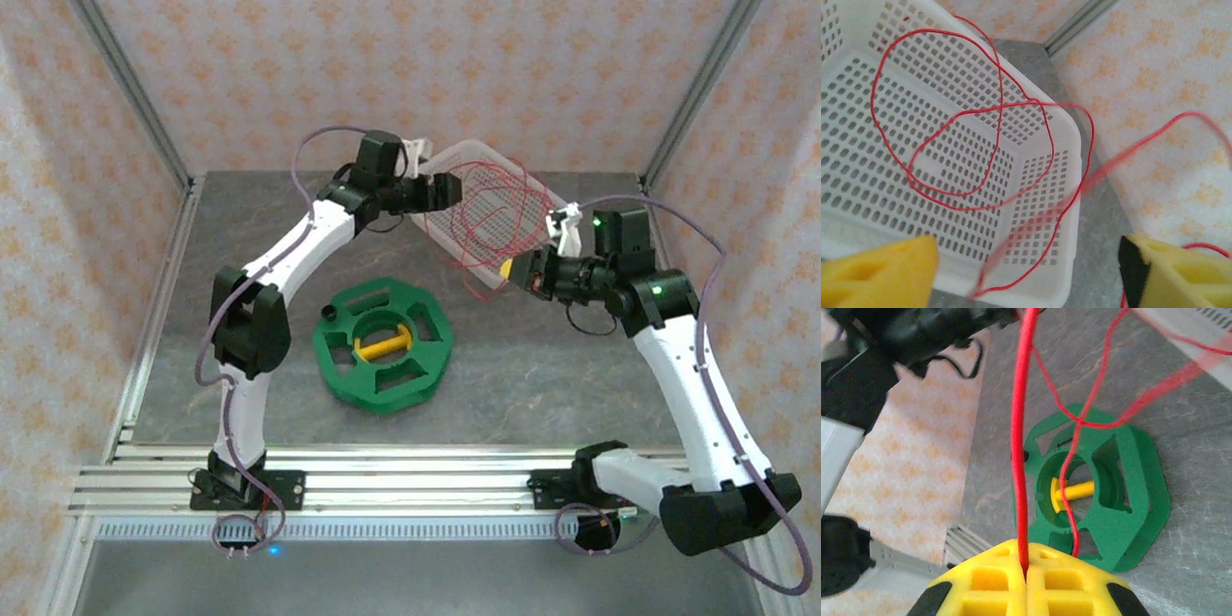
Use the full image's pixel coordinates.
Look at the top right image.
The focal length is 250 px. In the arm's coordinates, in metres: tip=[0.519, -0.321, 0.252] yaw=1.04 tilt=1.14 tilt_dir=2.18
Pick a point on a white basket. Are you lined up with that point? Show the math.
White basket: at (1033, 169)
Going straight down, the gripper lands at: (872, 277)
Gap right in the picture ≈ 0.178 m
Gap up in the picture ≈ 0.158 m
Picture right, in the arm's axes = (cos(yaw), sin(yaw)) = (cos(1.04), sin(1.04)) = (0.506, 0.862)
Picture up, in the arm's axes = (-sin(yaw), cos(yaw)) = (-0.862, 0.506)
Move = gap right * picture right + gap up * picture up = 0.178 * (0.506, 0.862) + 0.158 * (-0.862, 0.506) = (-0.046, 0.233) m
Goal = tip + move = (0.519, -0.321) + (-0.046, 0.233) = (0.473, -0.088) m
Distance to move = sqrt((-0.046)^2 + 0.233^2) = 0.237 m
Lined up (within 0.02 m)? 0.237 >= 0.02, so no
